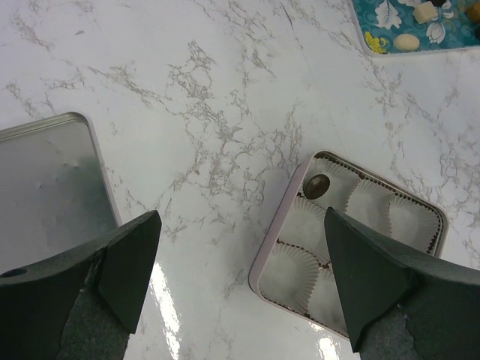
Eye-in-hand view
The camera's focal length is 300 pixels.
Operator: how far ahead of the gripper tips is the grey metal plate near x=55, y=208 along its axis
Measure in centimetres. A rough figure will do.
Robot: About 11 cm, forward only.
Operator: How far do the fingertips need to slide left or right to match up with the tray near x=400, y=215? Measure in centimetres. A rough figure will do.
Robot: Something like 20 cm to the right.
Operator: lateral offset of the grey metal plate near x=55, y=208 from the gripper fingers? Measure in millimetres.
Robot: Just about 218 mm to the left.
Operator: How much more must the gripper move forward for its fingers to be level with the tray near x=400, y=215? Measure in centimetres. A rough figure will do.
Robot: Looks like 12 cm.
